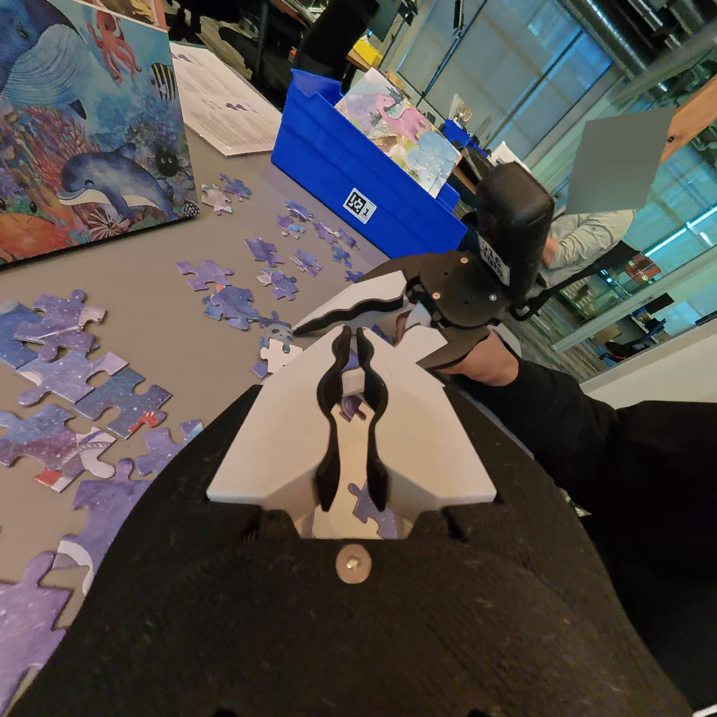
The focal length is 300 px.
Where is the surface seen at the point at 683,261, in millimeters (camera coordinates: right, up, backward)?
(4223, 1264, -3908)

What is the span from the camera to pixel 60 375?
145 millimetres

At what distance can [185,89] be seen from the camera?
39.2 cm

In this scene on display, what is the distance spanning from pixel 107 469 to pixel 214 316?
0.372ft

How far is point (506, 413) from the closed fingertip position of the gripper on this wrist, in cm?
29.3

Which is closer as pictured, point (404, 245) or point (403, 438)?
point (403, 438)

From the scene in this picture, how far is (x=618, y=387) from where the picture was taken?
8.019ft

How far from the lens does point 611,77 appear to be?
14.561 ft

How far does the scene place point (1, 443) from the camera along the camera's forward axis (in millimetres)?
121

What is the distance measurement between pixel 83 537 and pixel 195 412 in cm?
6.8

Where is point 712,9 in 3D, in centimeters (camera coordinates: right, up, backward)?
(319.2, 314.8, -271.1)

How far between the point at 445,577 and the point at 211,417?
16.1 cm

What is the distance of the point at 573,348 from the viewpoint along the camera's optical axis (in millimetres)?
3923

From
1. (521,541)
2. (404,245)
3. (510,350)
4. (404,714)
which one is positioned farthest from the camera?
(404,245)

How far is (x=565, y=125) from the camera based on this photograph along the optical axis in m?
4.91

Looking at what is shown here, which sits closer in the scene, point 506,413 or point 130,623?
point 130,623

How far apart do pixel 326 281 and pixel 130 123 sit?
7.31 inches

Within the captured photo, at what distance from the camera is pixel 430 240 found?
1.409 feet

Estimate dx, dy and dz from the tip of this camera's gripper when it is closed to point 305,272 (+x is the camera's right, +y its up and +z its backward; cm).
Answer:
(-5.5, 7.5, -16.1)

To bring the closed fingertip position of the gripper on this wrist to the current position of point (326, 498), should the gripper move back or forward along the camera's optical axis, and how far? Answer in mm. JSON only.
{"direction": "back", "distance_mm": 80}

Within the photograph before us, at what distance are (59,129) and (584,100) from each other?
22.918ft

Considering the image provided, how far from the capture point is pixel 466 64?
4613 mm

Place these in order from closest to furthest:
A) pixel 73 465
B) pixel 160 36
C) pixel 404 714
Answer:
pixel 404 714 → pixel 73 465 → pixel 160 36

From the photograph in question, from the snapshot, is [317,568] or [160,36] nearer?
[317,568]

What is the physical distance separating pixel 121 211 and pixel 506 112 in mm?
6619

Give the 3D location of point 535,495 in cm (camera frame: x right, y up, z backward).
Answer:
(3.8, -2.9, -6.5)

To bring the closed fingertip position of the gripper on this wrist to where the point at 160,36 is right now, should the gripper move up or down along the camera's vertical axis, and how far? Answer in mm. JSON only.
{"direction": "up", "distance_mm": 192}
